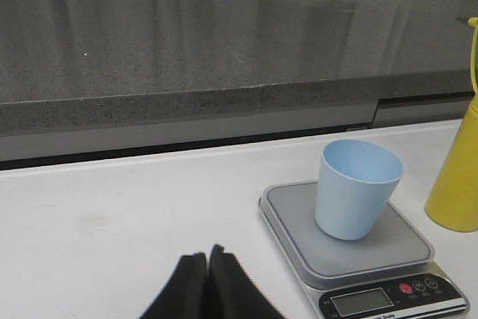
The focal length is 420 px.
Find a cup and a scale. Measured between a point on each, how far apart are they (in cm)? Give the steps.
Cup: pixel (360, 170), depth ≈ 42.9 cm
Scale: pixel (377, 287), depth ≈ 40.0 cm
Offset across the image ≈ 11.2 cm
Depth offset = 42.9 − 40.0 = 2.9 cm
Total distance = √(offset across the image² + depth offset²) = √(11.2² + 2.9²) = 11.6 cm
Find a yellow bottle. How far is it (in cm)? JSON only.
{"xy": [452, 203], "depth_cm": 48.7}
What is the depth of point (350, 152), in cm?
42.5
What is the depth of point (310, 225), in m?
0.440
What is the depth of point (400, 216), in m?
0.462
